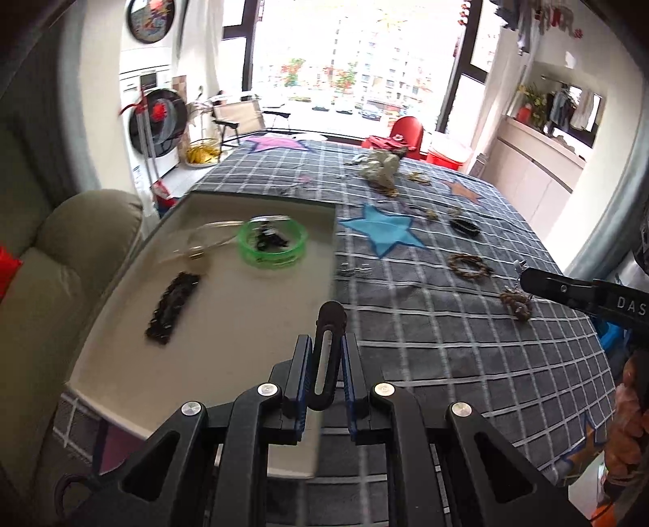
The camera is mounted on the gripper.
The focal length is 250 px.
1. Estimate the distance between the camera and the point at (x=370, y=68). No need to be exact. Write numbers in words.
one thousand five hundred eighteen millimetres
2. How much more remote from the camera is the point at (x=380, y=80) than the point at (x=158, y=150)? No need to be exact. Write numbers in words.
two hundred seventy millimetres
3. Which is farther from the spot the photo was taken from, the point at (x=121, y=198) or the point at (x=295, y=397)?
the point at (x=121, y=198)
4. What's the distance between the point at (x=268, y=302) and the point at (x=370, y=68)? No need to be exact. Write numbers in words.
two thousand two hundred twenty-one millimetres
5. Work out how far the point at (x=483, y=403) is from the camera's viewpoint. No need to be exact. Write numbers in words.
one hundred seventy-eight millimetres
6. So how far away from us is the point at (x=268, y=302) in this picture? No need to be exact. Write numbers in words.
two hundred twenty-eight millimetres
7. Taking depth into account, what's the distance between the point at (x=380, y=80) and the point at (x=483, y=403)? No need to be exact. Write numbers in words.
two thousand two hundred ninety-one millimetres
